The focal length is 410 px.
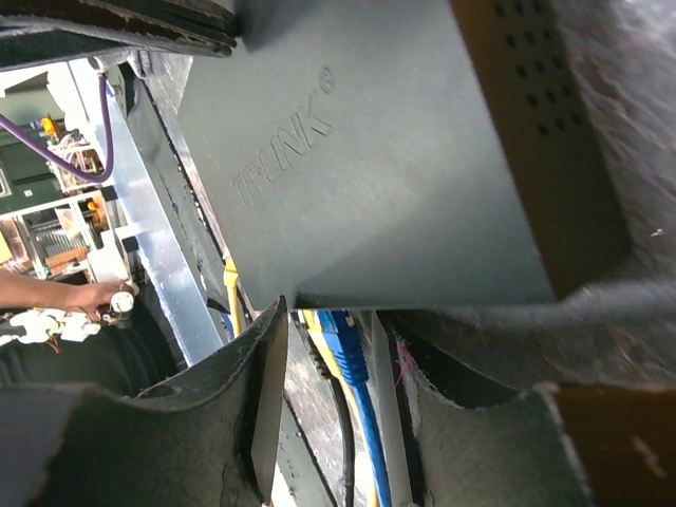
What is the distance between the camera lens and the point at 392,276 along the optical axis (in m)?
0.095

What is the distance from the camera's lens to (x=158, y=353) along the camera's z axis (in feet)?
3.043

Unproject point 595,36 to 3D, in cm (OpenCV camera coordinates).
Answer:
(4.3, -3.6, 6.7)

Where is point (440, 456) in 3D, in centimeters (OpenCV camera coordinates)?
(1.5, 2.9, 5.8)

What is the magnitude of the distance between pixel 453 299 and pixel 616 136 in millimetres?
39

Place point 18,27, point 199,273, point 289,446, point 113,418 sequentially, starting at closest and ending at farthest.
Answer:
point 113,418 < point 18,27 < point 289,446 < point 199,273

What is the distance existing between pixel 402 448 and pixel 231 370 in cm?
4.0

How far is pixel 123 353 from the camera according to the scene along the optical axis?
0.903 m

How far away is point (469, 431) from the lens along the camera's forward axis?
1.86 inches

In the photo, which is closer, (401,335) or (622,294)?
(622,294)

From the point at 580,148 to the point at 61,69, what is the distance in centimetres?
93.2

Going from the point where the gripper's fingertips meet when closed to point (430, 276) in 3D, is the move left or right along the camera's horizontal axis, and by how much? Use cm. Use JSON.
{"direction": "right", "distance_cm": 2.1}

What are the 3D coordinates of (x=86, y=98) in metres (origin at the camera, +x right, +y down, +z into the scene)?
(-0.406, -0.253, 0.664)

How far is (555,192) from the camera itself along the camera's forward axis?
0.065 metres

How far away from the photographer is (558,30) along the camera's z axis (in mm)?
71

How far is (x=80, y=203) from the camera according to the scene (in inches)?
121.65

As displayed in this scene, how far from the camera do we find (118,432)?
0.039 metres

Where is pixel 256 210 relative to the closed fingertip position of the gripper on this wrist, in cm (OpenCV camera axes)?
(-2.7, -3.7, 0.2)

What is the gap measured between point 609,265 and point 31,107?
5.567 metres

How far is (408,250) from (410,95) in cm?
3.1

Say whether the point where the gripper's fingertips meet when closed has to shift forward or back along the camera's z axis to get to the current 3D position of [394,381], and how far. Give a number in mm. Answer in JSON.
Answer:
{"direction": "back", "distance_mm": 50}

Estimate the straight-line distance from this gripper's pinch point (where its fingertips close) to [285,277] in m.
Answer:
0.020

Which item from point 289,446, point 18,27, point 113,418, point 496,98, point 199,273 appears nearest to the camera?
point 113,418

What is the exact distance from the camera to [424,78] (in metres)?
0.068

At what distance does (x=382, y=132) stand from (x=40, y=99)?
5.559 meters

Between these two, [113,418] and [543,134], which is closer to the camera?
[113,418]

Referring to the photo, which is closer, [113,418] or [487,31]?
[113,418]
